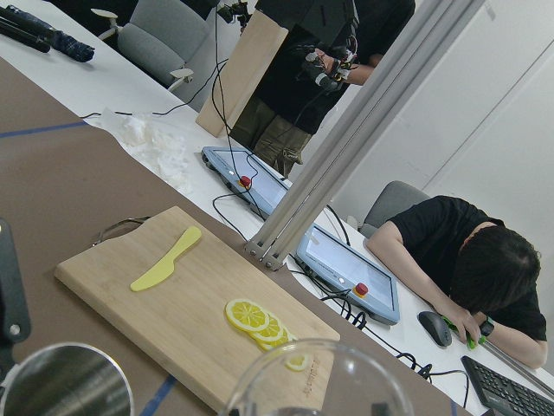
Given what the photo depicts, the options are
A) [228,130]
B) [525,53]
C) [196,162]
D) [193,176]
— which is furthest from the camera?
[525,53]

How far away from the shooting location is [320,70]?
4.170 ft

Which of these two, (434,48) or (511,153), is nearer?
(434,48)

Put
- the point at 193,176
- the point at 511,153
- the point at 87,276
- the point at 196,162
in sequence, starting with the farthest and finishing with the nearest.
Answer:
1. the point at 511,153
2. the point at 196,162
3. the point at 193,176
4. the point at 87,276

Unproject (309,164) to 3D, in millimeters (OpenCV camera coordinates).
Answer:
(47, -64, 601)

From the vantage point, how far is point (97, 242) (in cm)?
49.6

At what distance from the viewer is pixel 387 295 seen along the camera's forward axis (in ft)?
3.377

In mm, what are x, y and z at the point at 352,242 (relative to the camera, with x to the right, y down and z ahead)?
(235, 112, 1261)

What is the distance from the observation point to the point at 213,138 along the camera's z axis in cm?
128.1

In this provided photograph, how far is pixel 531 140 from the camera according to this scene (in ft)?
7.260

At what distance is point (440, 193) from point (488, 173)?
285 millimetres

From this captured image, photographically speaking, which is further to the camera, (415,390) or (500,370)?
(500,370)

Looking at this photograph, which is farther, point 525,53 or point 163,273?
point 525,53

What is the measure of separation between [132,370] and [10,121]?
0.439 meters

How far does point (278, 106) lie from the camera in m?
1.592

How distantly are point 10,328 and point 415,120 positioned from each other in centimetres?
242.3

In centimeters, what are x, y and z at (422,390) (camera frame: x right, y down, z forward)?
(23.5, 29.9, 65.0)

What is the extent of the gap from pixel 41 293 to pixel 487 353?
1188 millimetres

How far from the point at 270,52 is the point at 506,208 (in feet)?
6.068

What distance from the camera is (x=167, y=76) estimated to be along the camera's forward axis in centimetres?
225.8

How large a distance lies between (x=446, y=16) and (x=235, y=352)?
1.593ft

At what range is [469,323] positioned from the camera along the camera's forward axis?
1.149 m

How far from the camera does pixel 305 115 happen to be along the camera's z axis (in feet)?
5.290
